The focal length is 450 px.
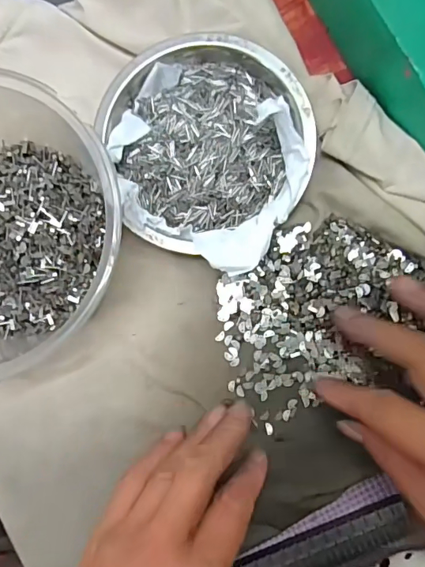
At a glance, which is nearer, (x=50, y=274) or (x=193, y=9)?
(x=50, y=274)

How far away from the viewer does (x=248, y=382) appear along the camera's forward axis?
0.26 metres

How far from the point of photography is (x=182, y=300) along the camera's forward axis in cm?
26.5

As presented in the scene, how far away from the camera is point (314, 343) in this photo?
0.844ft

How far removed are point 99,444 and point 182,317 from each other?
0.09 m

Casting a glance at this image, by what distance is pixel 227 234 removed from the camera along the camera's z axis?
23.2 centimetres

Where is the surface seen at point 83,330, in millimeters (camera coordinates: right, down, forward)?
(-77, 28, 268)

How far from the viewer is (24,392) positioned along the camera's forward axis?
266 mm

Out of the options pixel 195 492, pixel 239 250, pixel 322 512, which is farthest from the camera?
pixel 322 512

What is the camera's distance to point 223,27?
0.27 meters

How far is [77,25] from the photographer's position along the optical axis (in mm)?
284

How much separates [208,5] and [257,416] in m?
0.24

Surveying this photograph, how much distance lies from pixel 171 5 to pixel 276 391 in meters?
0.24

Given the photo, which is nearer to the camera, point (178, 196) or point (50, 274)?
point (50, 274)

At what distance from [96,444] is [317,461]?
126 millimetres

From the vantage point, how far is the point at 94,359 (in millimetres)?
266

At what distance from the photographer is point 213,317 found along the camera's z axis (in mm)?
262

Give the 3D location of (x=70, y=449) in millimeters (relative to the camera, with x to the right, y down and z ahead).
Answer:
(-83, 97, 263)

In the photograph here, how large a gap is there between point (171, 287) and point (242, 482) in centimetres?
11.2

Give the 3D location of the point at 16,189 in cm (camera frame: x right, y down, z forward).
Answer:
(-10.3, -4.9, 23.7)

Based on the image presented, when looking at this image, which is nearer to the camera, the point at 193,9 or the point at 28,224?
the point at 28,224

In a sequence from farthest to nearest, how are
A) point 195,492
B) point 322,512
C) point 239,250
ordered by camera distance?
point 322,512
point 239,250
point 195,492

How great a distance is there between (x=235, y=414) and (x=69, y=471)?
0.344 feet
